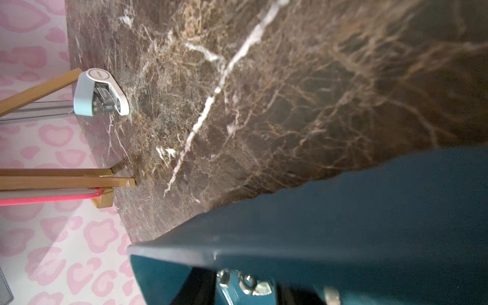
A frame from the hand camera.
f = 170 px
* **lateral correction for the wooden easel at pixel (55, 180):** 259 millimetres left
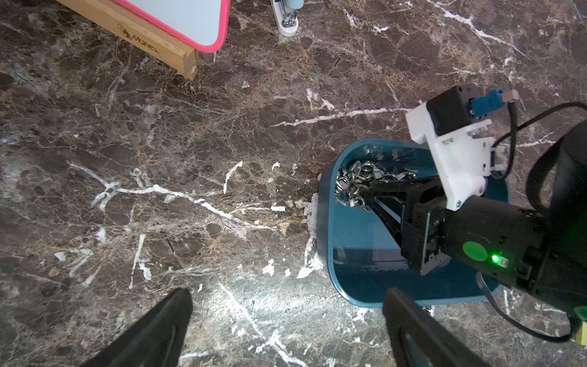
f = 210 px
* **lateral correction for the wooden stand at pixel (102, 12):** 157 millimetres left
